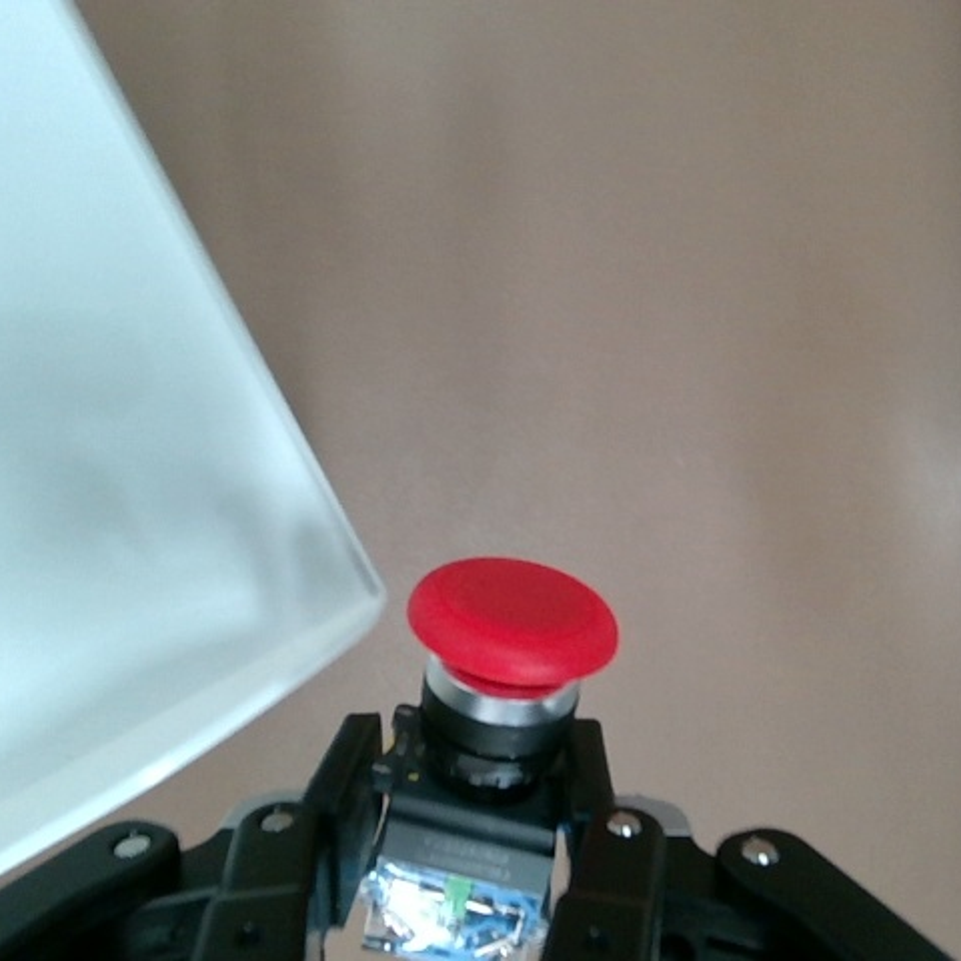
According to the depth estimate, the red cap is 0.134 m from the camera.
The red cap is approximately 0.037 m in width.
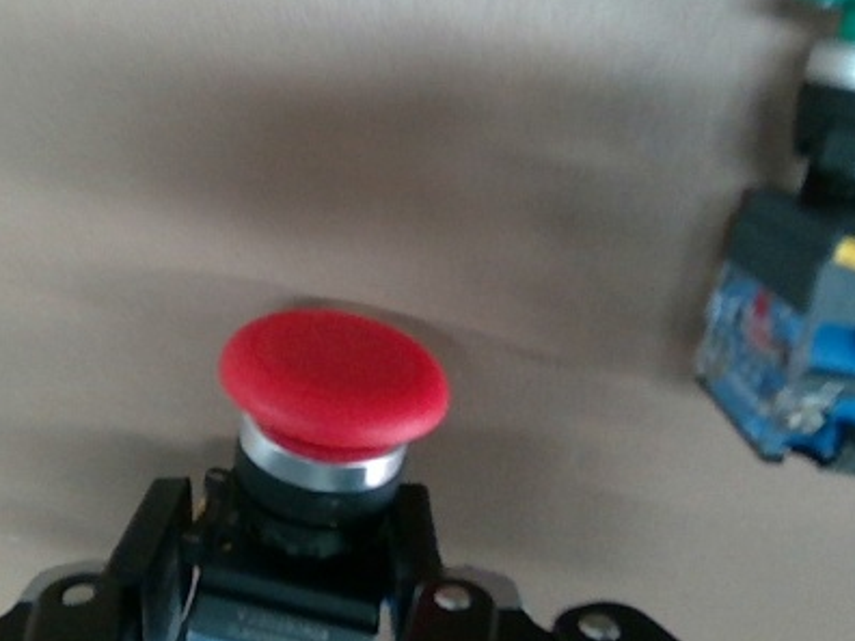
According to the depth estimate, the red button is 0.135 m from the camera.
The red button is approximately 0.038 m in width.
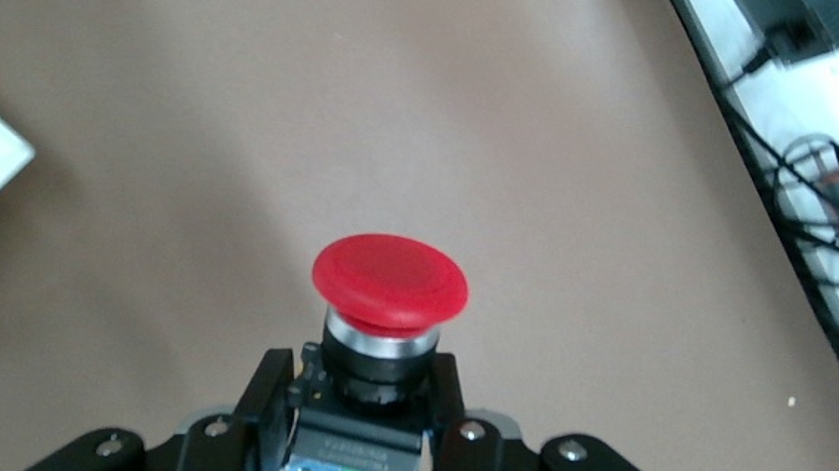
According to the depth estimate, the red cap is 0.135 m from the camera.
